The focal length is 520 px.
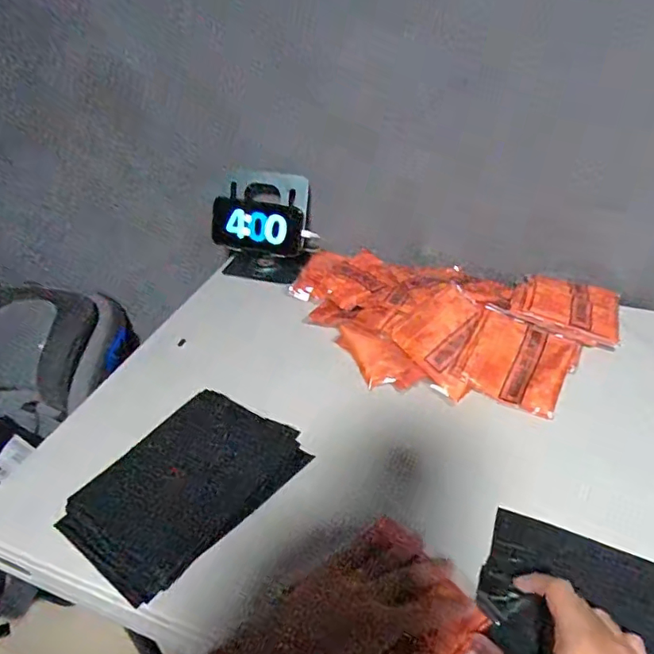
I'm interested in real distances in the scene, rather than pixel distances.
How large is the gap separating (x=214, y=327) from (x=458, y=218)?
0.444 m

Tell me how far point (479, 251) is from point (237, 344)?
443mm

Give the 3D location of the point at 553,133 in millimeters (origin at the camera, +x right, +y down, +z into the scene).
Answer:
(337, -288, 771)

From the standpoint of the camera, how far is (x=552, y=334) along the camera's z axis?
66.9 centimetres

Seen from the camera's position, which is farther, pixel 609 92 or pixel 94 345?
pixel 94 345

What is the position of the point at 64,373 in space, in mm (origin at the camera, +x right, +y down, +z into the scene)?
(-644, 114, 1270)

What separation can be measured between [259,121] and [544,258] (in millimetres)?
503

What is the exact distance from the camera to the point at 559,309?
0.695 m

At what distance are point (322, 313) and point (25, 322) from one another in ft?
2.670

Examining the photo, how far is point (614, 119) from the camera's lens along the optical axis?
2.376ft

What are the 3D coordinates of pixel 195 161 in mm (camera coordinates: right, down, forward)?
(-208, -263, 822)

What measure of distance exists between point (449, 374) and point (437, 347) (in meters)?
0.039

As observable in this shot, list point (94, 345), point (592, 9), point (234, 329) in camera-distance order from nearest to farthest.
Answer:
point (592, 9) → point (234, 329) → point (94, 345)

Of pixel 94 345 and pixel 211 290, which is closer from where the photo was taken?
pixel 211 290

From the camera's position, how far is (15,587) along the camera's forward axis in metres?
1.040

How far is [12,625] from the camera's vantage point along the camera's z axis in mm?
1109

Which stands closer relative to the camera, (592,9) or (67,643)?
(592,9)

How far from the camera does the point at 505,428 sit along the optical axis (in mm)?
604

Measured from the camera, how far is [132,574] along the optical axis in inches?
18.44

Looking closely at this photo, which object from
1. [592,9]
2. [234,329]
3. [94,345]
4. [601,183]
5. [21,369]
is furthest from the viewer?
[21,369]

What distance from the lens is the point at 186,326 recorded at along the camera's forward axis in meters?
0.828

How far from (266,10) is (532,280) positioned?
536 millimetres

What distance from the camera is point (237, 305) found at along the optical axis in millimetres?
883
